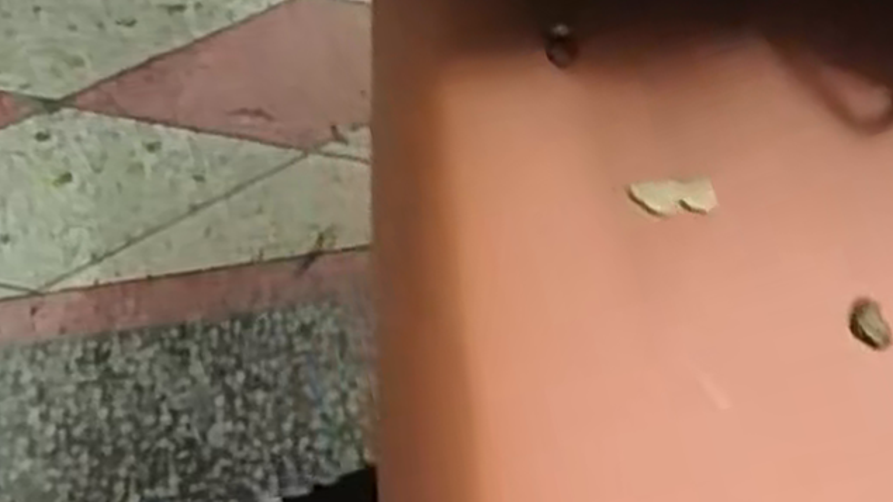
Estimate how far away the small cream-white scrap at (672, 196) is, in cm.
32.3
